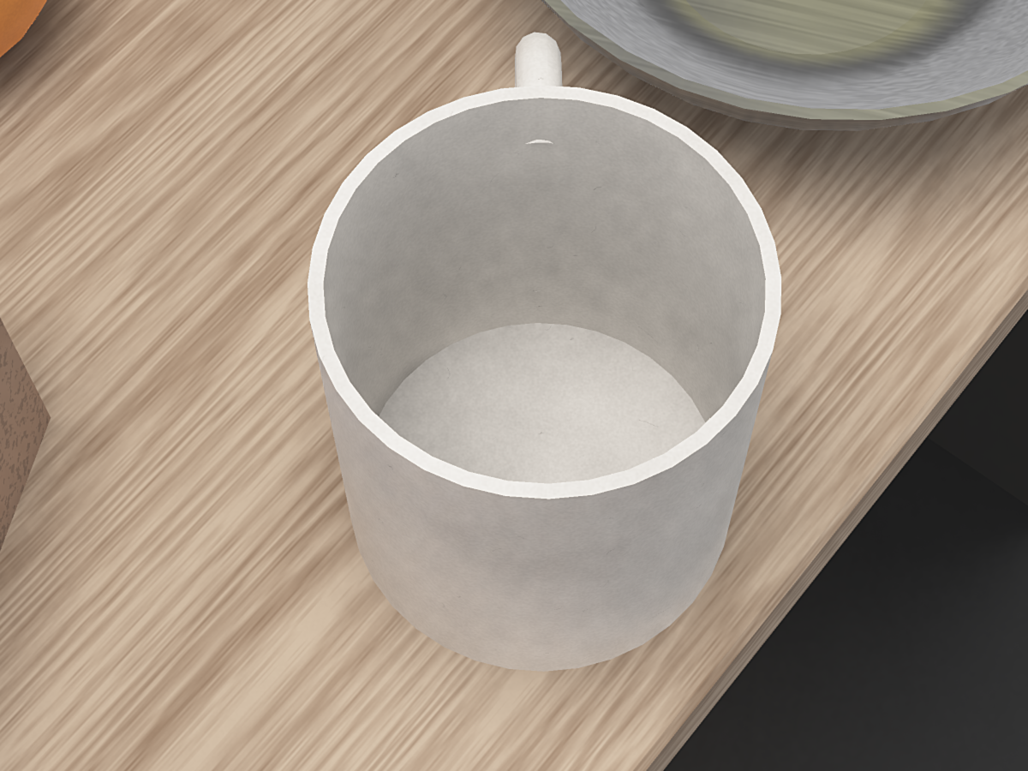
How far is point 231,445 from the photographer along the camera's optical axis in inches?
18.23

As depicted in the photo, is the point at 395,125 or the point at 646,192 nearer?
the point at 646,192

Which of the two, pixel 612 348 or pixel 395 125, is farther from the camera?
pixel 395 125

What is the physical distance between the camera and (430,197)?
0.408 m

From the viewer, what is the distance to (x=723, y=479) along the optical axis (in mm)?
385

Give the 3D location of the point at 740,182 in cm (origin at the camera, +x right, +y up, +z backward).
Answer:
(4.4, 4.0, -37.9)

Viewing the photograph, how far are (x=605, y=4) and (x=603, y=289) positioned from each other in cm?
9.2

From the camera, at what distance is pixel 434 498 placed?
361 mm

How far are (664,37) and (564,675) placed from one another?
174 mm

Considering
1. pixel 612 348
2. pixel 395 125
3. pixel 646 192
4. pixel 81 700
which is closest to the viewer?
pixel 646 192

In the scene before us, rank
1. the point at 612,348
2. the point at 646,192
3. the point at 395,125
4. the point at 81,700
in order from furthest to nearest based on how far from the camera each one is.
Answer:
the point at 395,125 > the point at 612,348 > the point at 81,700 > the point at 646,192

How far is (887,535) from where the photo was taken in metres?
1.434

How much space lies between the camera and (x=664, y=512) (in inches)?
14.59

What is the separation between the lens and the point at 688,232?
0.408 metres

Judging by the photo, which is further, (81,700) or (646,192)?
(81,700)

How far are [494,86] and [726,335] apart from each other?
12.5 centimetres

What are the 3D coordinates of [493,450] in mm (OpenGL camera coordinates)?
(-5, -15, -458)

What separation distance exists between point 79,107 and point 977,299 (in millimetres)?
237

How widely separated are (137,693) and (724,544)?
139mm

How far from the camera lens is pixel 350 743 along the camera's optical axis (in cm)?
43.0

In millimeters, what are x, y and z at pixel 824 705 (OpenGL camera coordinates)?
(221, -228, -1376)

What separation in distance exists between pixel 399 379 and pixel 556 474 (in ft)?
0.146

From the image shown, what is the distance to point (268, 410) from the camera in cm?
46.7
